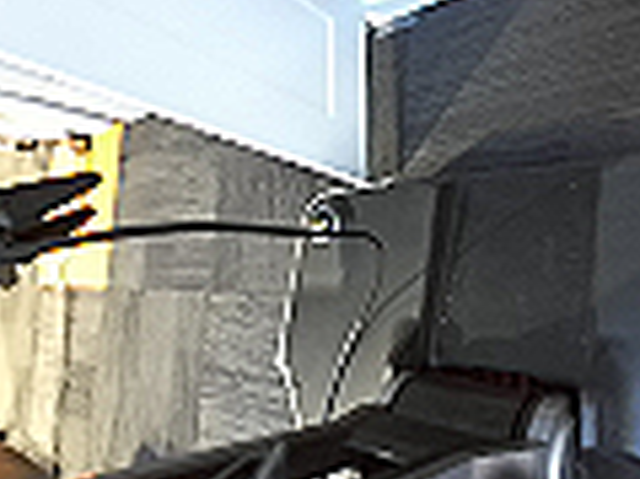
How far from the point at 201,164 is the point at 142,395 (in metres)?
0.702

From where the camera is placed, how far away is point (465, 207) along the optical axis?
61.0cm

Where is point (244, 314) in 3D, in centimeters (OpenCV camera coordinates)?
(-18.3, 18.6, 117.9)

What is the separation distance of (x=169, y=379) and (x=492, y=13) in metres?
1.209

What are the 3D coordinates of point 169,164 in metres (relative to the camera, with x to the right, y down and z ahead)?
(-0.463, -0.234, 1.501)

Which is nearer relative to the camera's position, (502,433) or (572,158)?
(502,433)

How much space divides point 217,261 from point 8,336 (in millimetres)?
1524

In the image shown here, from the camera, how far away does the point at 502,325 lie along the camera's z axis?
0.521m

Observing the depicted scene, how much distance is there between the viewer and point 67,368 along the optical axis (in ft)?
5.844

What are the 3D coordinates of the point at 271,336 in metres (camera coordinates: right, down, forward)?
(-0.110, 0.226, 1.106)

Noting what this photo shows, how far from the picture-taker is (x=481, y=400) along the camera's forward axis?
42.0 cm

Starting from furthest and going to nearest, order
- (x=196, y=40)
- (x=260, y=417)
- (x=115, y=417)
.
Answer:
(x=115, y=417) > (x=260, y=417) > (x=196, y=40)

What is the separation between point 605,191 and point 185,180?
1194mm

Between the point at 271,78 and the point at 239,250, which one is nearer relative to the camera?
the point at 271,78

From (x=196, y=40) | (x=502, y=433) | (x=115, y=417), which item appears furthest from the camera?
(x=115, y=417)

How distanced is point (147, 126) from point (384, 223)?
1235mm

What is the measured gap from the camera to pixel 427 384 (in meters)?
0.469

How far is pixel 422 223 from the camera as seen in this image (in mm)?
599

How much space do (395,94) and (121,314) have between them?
3.721 feet

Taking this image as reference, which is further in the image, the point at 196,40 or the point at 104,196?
the point at 104,196

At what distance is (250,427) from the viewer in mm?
1115

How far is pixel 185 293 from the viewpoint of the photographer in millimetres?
1354

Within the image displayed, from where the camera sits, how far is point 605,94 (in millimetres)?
710
